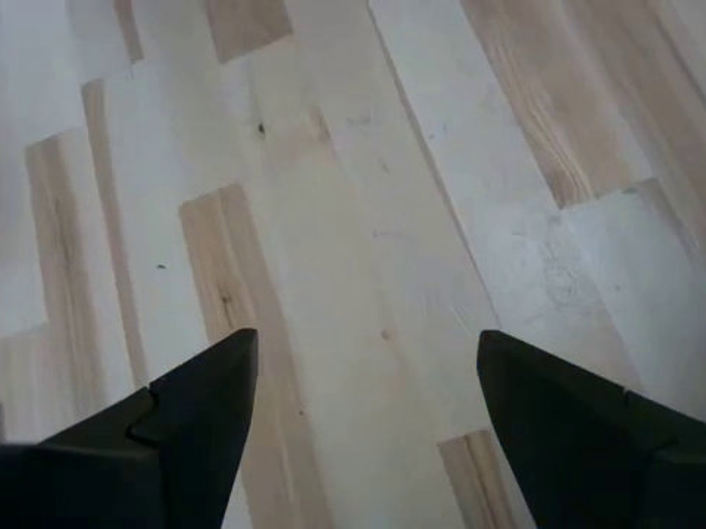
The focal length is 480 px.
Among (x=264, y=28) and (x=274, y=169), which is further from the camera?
(x=264, y=28)

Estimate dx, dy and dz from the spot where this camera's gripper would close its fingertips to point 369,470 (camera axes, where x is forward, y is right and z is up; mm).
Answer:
(100, 3, -72)

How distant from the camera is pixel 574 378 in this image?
0.080 meters

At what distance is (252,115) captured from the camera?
0.259 metres

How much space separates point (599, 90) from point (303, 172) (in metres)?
0.148

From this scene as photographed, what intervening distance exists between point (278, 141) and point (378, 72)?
64mm

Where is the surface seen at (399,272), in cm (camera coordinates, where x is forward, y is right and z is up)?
(22.7, 2.1, -0.4)

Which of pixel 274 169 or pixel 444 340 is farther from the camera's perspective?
pixel 274 169

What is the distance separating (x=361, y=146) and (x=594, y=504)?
0.202 m

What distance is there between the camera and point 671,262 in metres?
0.212

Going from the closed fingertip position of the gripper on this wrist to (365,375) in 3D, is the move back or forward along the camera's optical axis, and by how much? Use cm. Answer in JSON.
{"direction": "forward", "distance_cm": 10.9}

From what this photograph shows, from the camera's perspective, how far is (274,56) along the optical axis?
265mm

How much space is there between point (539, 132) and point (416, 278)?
0.091m

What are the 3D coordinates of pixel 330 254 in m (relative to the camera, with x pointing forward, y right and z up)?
(0.234, -0.012, 0.005)

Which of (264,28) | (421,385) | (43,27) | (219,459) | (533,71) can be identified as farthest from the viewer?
(43,27)

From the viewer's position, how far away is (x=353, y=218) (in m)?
0.237

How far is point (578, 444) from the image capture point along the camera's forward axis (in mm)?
72

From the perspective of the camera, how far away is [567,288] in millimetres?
215

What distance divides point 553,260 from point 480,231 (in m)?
0.034

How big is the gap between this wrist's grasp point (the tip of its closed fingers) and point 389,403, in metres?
0.114

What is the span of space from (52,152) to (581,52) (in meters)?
0.296

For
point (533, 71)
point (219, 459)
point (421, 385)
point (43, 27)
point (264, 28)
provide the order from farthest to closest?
point (43, 27), point (264, 28), point (533, 71), point (421, 385), point (219, 459)

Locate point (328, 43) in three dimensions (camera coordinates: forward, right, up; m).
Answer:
(0.262, -0.014, 0.122)

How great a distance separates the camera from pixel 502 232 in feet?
0.738

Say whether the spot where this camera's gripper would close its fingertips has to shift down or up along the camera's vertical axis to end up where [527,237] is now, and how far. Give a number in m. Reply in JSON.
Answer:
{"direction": "up", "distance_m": 0.031}

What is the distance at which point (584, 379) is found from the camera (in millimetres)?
80
